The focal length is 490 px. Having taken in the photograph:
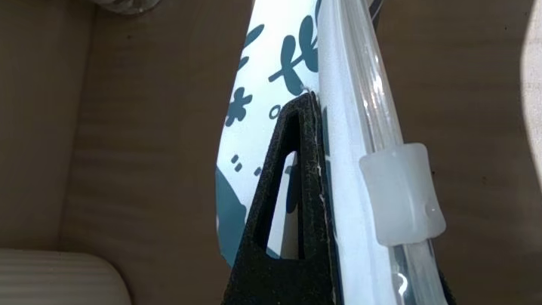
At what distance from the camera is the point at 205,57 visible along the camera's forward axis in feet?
0.885

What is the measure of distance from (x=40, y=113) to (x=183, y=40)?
0.366ft

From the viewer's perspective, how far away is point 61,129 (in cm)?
32.7

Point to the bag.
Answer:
[282, 38]

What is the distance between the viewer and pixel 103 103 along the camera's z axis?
32.2 cm

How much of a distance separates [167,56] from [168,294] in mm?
136

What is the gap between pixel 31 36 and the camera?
31.4 centimetres

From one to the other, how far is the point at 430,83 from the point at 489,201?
0.050m

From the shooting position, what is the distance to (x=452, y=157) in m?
0.178

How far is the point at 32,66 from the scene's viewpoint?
0.315 metres

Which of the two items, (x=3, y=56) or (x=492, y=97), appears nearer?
(x=492, y=97)

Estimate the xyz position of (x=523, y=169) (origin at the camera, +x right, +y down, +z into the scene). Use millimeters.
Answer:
(84, 6, 163)

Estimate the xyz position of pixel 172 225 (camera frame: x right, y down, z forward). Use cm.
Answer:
(-5.2, 3.8, 25.8)

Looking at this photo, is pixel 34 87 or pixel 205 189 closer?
pixel 205 189

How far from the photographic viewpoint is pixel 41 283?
23.2 cm

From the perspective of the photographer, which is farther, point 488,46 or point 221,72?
point 221,72

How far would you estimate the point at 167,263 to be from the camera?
10.07 inches

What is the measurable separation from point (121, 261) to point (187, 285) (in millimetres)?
55
